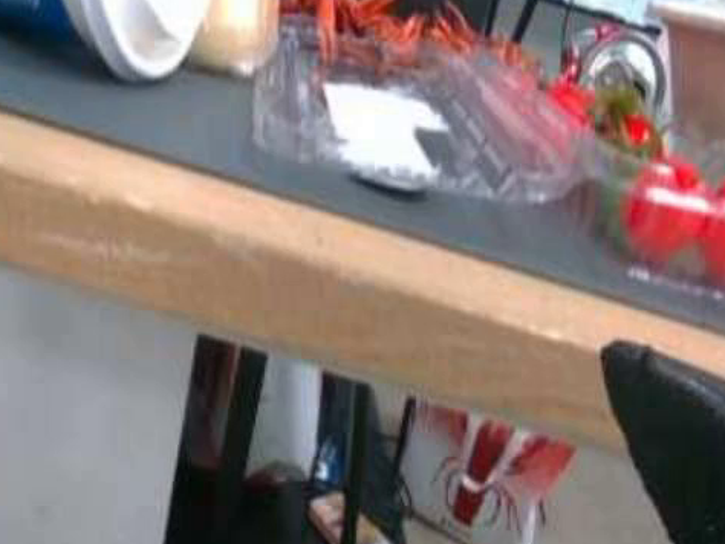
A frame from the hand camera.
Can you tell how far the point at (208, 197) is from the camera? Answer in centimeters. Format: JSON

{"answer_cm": 20.0}

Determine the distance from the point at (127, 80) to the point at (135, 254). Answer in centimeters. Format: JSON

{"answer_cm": 9.5}

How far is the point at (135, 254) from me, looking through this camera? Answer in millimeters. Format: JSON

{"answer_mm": 183}

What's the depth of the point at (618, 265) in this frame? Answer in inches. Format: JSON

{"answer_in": 10.2}

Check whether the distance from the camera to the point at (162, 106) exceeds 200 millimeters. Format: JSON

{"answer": true}

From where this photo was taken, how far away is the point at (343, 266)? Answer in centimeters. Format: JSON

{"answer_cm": 19.2}

